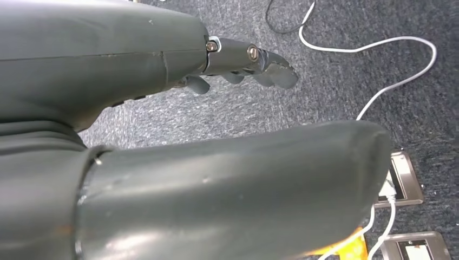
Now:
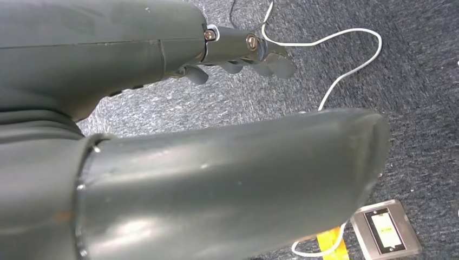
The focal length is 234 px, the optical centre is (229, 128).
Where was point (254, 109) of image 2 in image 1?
[284, 115]
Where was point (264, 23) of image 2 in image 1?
[303, 25]
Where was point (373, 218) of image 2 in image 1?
[407, 248]
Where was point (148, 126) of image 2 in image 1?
[172, 122]
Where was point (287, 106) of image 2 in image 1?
[319, 115]
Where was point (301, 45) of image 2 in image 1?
[341, 51]
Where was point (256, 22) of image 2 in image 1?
[293, 23]
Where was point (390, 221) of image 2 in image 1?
[427, 255]
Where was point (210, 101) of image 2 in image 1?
[238, 102]
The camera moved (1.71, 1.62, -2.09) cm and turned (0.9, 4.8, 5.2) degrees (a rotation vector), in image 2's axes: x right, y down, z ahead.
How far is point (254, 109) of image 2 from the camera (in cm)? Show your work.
Same point in image 1: (284, 115)
Lens distortion: small
With the camera's turn undone = (284, 115) rotated by (-0.9, -4.8, -5.2) degrees = (262, 115)
Shift in x = 262 − 254 = 8 px, too small to triangulate
Estimated depth ≈ 58.3 cm
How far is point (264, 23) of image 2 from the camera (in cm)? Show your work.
Same point in image 1: (303, 25)
Lens distortion: small
With the camera's turn undone = (303, 25) rotated by (-0.9, -4.8, -5.2) degrees = (272, 26)
Shift in x = 272 − 264 = 8 px, too small to triangulate
Estimated depth ≈ 60.8 cm
